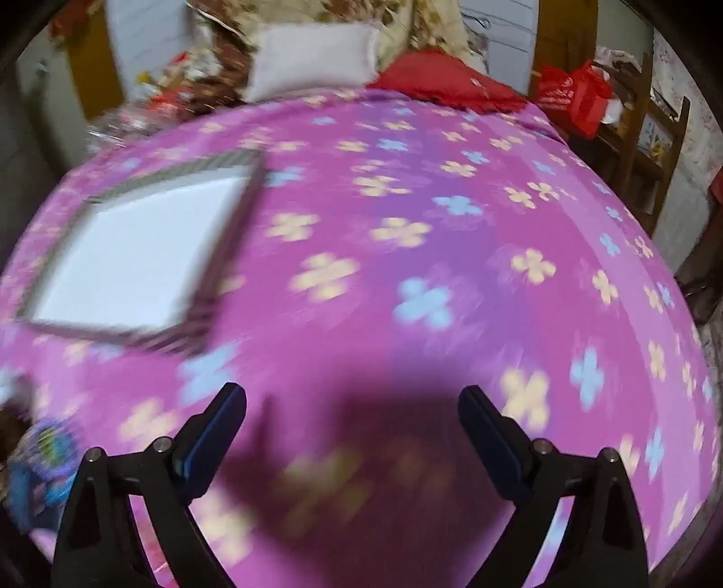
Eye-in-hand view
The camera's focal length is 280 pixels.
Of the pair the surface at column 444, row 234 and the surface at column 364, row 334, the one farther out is the surface at column 444, row 234.
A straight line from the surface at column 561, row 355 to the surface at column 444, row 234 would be 13.1 centimetres long.
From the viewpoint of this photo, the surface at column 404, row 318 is 16.8 centimetres away.
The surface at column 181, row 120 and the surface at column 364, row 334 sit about 94.5 centimetres from each other.
